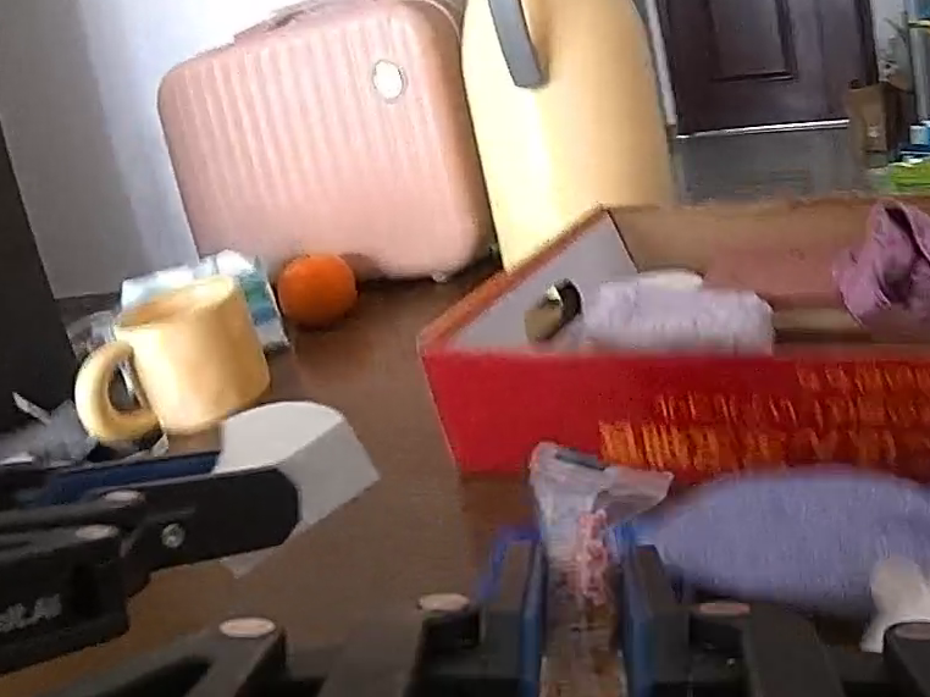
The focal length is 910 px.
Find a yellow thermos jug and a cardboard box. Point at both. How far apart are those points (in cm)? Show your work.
Yellow thermos jug: at (562, 84), depth ≈ 60.1 cm
Cardboard box: at (907, 409), depth ≈ 33.8 cm
Offset in the image plane ≈ 24.6 cm
Depth offset = 60.1 - 33.8 = 26.3 cm
Distance = sqrt(offset in the image plane^2 + depth offset^2) = sqrt(24.6^2 + 26.3^2) = 36.0 cm
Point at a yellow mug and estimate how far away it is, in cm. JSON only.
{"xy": [188, 343], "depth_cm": 55.2}
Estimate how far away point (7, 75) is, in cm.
365.3
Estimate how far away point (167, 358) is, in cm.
55.0
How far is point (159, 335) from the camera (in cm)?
54.4
